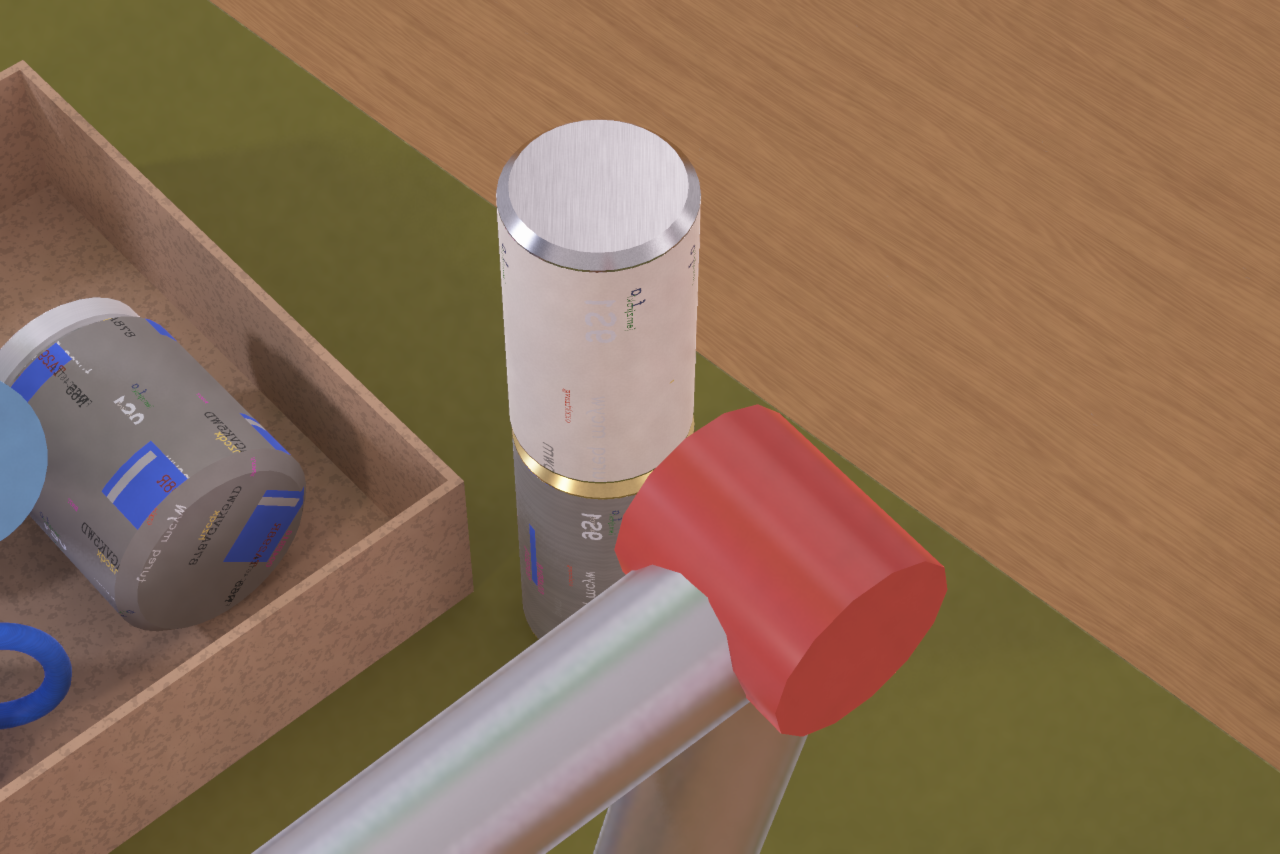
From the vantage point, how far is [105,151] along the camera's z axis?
1037 millimetres

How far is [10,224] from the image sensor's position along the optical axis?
110.9 centimetres

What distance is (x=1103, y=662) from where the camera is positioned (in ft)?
3.200

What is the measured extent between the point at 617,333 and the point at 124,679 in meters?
0.282

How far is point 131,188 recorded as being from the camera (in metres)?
1.037

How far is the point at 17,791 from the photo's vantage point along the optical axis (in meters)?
0.855

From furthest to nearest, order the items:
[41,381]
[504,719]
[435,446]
[435,446] → [41,381] → [504,719]

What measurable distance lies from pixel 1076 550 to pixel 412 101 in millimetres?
684

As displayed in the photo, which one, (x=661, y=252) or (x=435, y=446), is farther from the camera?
(x=435, y=446)

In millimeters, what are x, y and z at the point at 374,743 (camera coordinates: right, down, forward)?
(-102, 121, 952)

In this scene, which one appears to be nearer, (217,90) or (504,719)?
(504,719)

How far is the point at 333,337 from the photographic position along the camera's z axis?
1.074m

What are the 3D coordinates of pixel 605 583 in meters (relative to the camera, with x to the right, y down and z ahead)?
(-0.013, 0.058, 0.921)

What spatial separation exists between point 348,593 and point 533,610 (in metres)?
0.077

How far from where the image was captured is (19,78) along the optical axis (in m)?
1.069

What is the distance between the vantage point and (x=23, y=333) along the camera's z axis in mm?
962

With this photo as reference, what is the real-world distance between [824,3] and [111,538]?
4.441ft
